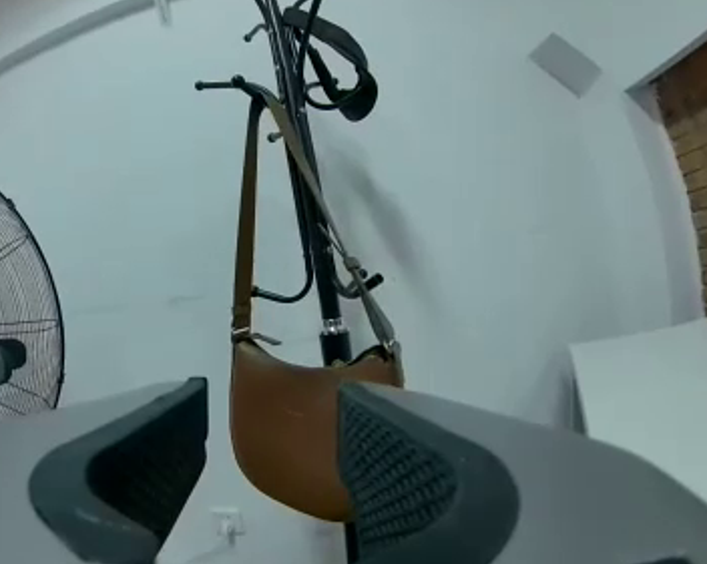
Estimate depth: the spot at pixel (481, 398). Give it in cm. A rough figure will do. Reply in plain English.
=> I'd say 84 centimetres.
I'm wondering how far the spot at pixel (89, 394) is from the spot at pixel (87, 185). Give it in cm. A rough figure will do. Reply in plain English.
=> roughly 66 centimetres
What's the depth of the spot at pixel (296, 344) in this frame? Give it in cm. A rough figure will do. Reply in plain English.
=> It's roughly 76 centimetres from the lens.
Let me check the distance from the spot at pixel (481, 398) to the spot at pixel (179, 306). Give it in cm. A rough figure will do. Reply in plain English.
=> ~85 centimetres
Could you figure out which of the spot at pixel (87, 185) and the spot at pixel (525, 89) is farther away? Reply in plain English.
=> The spot at pixel (525, 89).
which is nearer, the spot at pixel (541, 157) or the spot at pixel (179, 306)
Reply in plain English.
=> The spot at pixel (179, 306) is closer.
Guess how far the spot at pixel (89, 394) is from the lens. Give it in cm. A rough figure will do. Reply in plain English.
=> 68 centimetres or so.
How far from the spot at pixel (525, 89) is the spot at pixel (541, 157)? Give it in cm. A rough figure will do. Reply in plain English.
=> Best guess: 24 centimetres.
